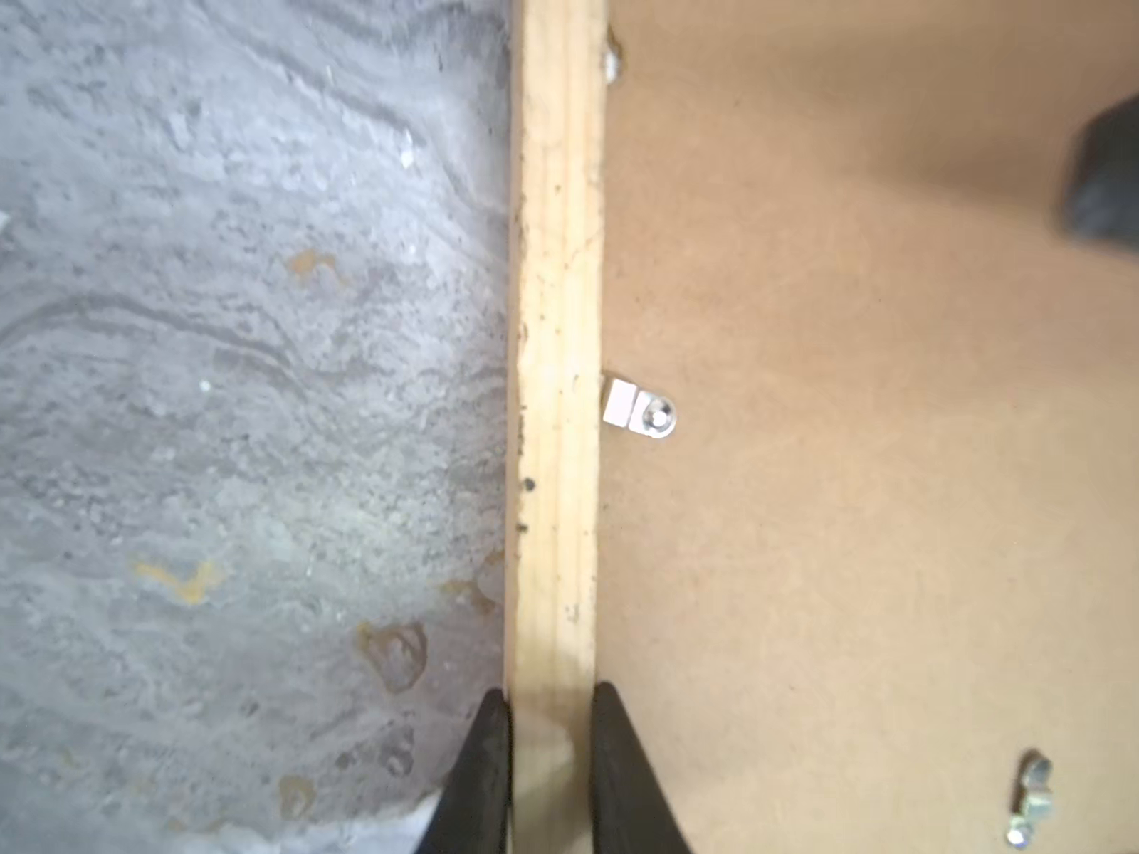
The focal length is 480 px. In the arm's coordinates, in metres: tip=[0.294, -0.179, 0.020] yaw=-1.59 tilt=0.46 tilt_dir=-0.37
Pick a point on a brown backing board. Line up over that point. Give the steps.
Brown backing board: pixel (925, 535)
Going straight down, the gripper lands at: (544, 718)
Error right in the image ≈ 0.095 m
Error up in the image ≈ 0.029 m
Image right, in the arm's axes = (cos(yaw), sin(yaw)) = (cos(-1.59), sin(-1.59)) = (-0.019, -1.000)
Image up, in the arm's axes = (-sin(yaw), cos(yaw)) = (1.000, -0.019)
Move = error right × image right + error up × image up = 0.095 × (-0.019, -1.000) + 0.029 × (1.000, -0.019) = (0.027, -0.096) m
Target = tip + move = (0.294, -0.179) + (0.027, -0.096) = (0.321, -0.275) m
Length of the move = √(0.027² + (-0.096)²) = 0.100 m
Lined up before moving (within 0.02 m)? 0.100 ≥ 0.02, so no
